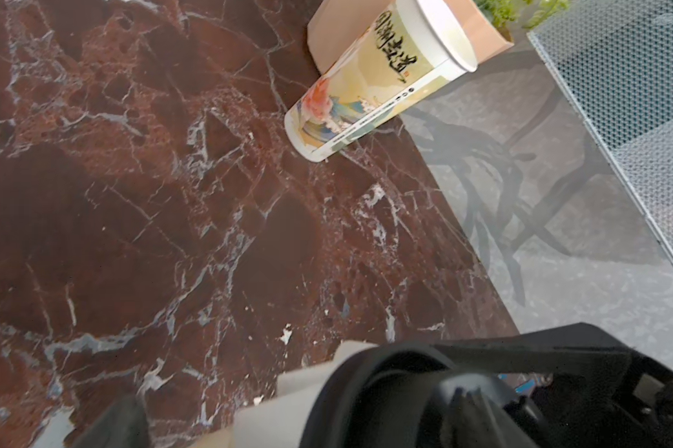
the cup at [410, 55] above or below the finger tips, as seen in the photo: above
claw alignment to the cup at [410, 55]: 9 centimetres right, then 1 centimetre up
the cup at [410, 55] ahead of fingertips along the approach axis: 29 centimetres
